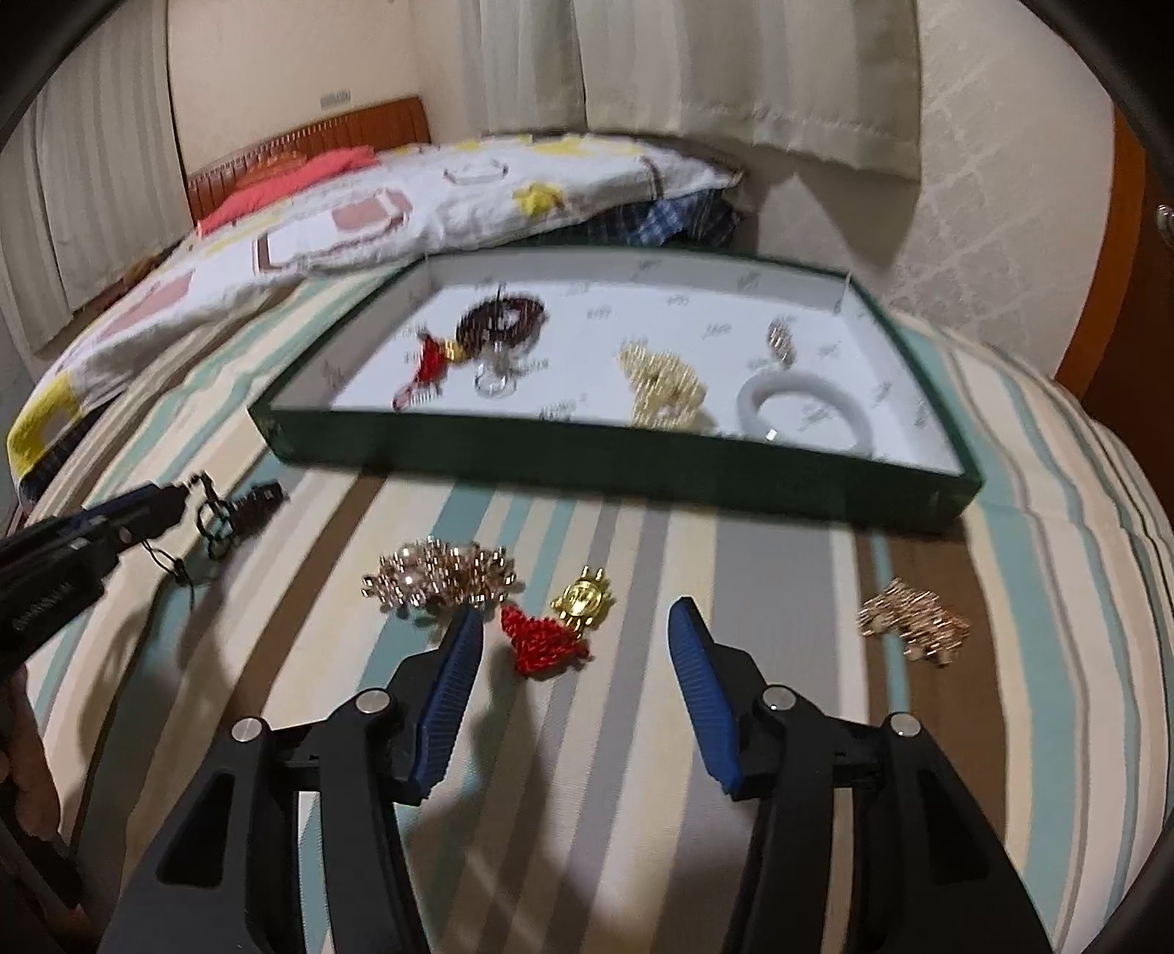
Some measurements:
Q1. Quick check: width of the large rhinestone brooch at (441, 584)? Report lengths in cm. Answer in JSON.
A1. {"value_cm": 2.6}

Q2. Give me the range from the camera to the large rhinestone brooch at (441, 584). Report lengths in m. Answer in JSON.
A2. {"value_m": 0.136}

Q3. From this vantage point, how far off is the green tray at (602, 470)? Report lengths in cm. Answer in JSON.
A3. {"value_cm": 16.0}

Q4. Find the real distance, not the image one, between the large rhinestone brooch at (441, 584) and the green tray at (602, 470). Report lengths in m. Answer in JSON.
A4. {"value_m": 0.069}

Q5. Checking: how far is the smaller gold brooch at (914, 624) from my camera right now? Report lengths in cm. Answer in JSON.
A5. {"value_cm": 12.0}

